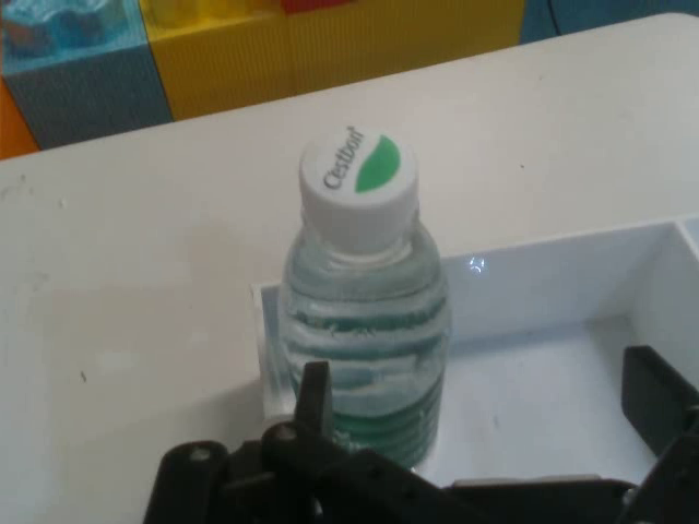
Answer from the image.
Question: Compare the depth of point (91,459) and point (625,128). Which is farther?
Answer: I'd go with point (625,128).

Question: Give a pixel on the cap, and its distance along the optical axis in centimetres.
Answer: (358,175), 17 centimeters

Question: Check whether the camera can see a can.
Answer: No

